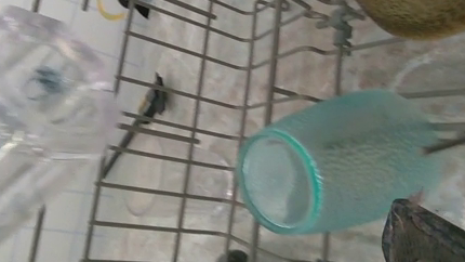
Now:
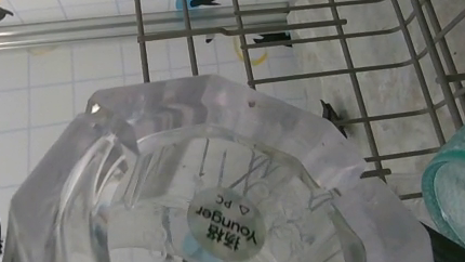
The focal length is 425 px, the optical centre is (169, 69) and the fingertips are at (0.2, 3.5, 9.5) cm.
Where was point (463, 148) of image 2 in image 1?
[279, 131]
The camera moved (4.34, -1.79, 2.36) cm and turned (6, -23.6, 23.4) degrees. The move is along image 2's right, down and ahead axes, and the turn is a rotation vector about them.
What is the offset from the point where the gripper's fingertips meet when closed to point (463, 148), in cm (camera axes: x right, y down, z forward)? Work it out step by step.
Same point in image 1: (279, 131)
Lens distortion: small
With the camera's turn undone = (279, 131) rotated by (-6, 23.6, -23.4) degrees = (534, 93)
Disparity in x = 534 - 463 = 71 px
Pixels from centre = 534 - 169 = 365 px
Depth = (focal length * move right - pixels from centre * move ahead) / disparity = (425 * 4.34 - 365 * 2.36) / 71 = (1844.5 - 861.4) / 71 = 983.1 / 71 = 13.8 cm
Right of the camera ≈ 9.7 cm
Down from the camera ≈ 2.6 cm
From the fingertips = (right, down, depth) - fingertips = (9.7, 2.6, 13.8) - (0.2, 3.5, 9.5) = (9.5, -0.9, 4.3) cm
Between the fingers? no
